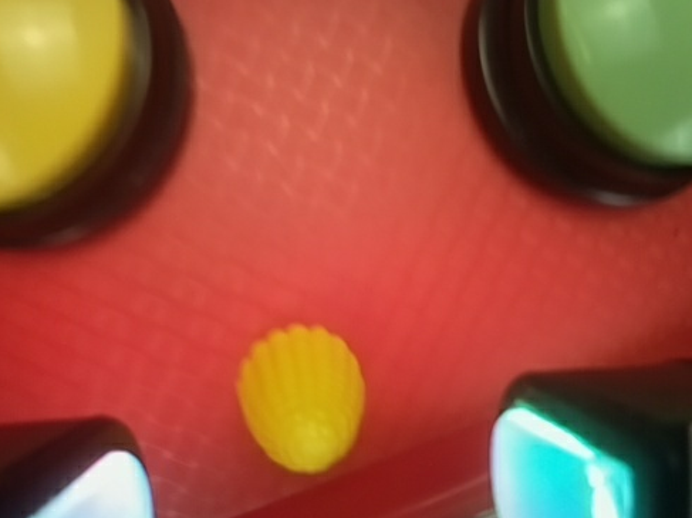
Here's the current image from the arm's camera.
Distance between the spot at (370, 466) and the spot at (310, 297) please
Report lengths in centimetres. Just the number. 5.1
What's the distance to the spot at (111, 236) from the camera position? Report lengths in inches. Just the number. 4.7
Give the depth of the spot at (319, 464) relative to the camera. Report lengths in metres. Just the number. 0.091
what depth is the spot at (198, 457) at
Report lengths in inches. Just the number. 4.8
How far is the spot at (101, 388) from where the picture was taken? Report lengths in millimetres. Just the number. 119
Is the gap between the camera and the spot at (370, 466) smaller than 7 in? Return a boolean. true
